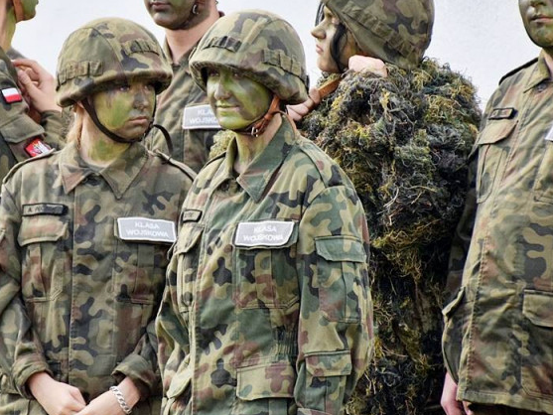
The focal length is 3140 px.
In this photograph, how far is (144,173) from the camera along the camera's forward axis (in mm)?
11163

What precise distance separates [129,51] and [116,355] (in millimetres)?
1075

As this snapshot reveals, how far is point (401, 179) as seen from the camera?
37.4 ft

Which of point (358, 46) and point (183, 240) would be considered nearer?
point (183, 240)

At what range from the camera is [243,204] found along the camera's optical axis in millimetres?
9814

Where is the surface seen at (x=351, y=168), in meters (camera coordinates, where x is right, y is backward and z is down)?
(0.28, -11.46, -0.14)

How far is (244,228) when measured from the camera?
967 centimetres

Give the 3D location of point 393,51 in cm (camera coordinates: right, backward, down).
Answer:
(45, -1209, -60)

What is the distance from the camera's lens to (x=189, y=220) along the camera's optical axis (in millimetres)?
10090

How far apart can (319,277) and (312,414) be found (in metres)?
0.44

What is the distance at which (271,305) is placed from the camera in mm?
9567

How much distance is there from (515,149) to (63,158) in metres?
1.61

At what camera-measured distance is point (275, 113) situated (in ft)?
32.6

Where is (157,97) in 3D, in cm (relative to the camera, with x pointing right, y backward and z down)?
(-48, -1268, -44)

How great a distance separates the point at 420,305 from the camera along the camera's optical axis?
11717 millimetres

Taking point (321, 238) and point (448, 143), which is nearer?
point (321, 238)

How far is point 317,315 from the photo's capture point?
9360 mm

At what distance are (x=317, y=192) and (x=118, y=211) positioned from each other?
5.02 ft

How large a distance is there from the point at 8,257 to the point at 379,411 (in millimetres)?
1454

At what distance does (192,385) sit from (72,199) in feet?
4.92

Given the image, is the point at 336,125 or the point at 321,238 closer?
the point at 321,238
